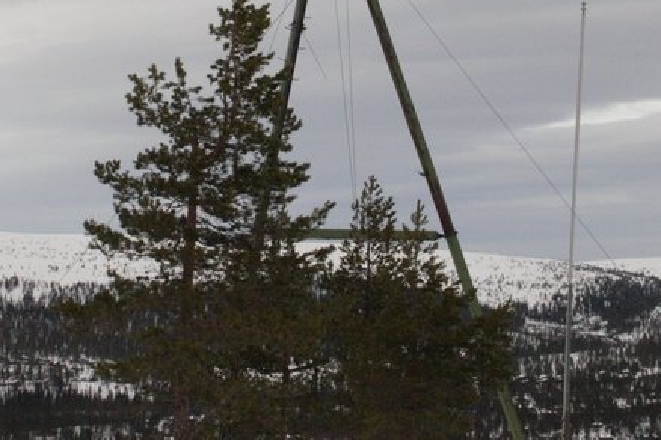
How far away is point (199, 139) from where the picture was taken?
3002 cm

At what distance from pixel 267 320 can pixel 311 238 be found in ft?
13.6

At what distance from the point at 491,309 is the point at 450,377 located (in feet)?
12.1

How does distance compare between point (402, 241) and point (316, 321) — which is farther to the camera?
point (402, 241)

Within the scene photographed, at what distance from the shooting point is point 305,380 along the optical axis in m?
37.1

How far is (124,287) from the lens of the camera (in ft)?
95.5

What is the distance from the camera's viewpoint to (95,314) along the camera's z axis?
28753 mm

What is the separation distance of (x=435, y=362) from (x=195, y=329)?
11.4 m

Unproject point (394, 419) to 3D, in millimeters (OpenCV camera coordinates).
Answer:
(1923, 6033, 39174)

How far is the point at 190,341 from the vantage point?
2881cm

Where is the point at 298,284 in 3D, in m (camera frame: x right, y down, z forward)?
(-0.81, 1.56, 31.28)

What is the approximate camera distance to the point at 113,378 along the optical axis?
30673 millimetres

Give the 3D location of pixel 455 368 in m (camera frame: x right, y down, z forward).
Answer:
(3.72, 4.44, 38.78)

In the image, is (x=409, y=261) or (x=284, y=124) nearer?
(x=284, y=124)

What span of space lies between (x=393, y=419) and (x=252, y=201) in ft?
37.0

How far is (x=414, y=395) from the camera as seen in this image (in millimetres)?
39036

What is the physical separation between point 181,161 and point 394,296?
1137 centimetres

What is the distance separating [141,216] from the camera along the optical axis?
2930 cm

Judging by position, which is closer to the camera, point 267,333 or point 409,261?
point 267,333

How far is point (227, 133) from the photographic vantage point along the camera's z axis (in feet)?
98.7

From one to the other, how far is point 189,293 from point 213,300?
0.68 m
